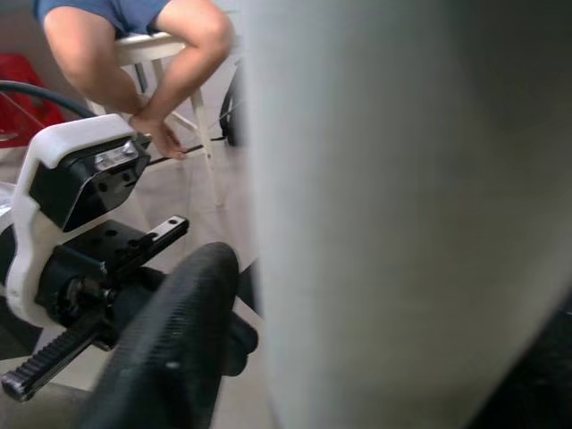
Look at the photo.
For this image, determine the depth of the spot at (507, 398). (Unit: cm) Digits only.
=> 6.1
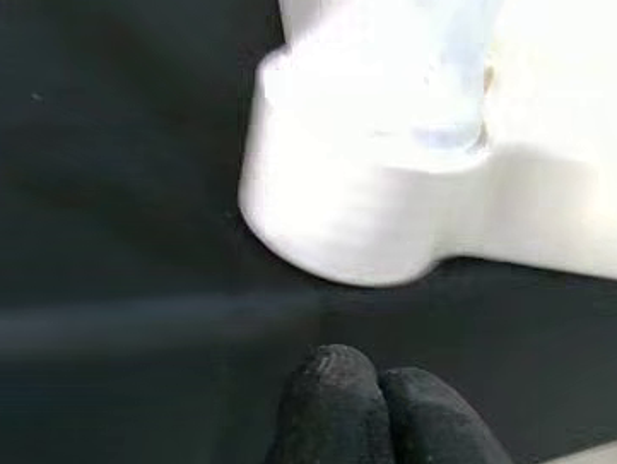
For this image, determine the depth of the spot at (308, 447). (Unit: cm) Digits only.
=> 6.9
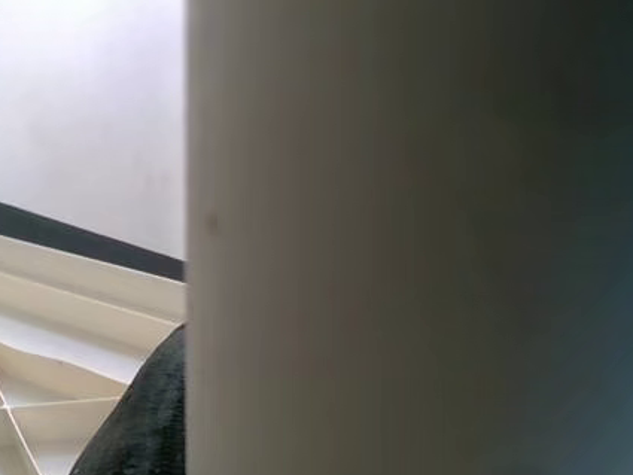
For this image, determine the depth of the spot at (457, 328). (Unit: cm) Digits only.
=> 5.1
